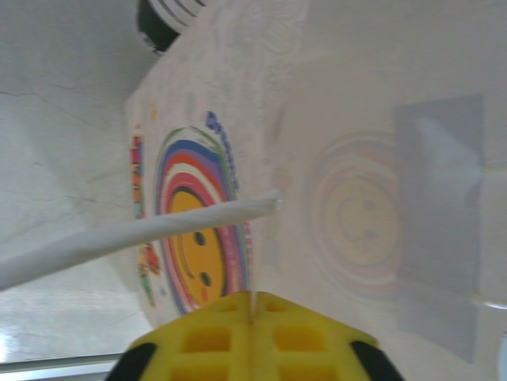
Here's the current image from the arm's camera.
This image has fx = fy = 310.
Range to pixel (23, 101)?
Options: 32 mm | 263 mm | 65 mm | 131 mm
263 mm
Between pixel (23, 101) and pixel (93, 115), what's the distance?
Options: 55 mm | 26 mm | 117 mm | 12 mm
55 mm
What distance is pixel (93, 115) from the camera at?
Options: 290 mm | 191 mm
290 mm
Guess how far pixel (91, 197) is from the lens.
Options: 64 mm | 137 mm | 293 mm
293 mm
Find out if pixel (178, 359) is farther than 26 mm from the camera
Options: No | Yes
Yes
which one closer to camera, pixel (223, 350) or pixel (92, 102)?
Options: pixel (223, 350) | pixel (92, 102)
pixel (223, 350)
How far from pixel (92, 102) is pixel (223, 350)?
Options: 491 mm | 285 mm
285 mm
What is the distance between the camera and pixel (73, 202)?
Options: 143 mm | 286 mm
286 mm
